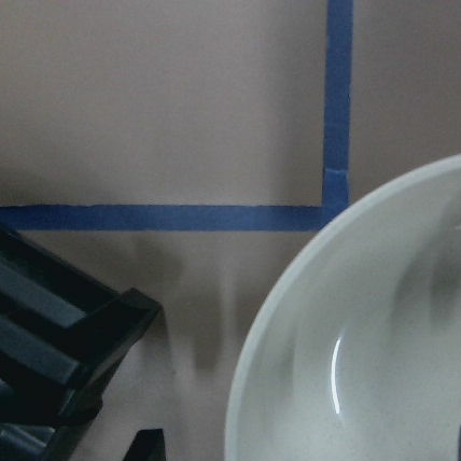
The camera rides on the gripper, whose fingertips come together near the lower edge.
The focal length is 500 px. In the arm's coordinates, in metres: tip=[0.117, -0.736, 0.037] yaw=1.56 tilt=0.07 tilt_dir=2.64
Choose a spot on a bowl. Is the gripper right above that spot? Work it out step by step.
Bowl: pixel (447, 306)
Spot straight below the gripper: (302, 415)
Offset right in the image ≈ 0.057 m
Offset up in the image ≈ 0.038 m
Image right, in the arm's axes = (cos(yaw), sin(yaw)) = (cos(1.56), sin(1.56)) = (0.011, 1.000)
Image up, in the arm's axes = (-sin(yaw), cos(yaw)) = (-1.000, 0.011)
Move = offset right × image right + offset up × image up = 0.057 × (0.011, 1.000) + 0.038 × (-1.000, 0.011) = (-0.037, 0.057) m
Target = tip + move = (0.117, -0.736) + (-0.037, 0.057) = (0.080, -0.679) m
Distance to move = √((-0.037)² + 0.057²) = 0.068 m
Lined up (within 0.02 m)? 0.068 ≥ 0.02, so no
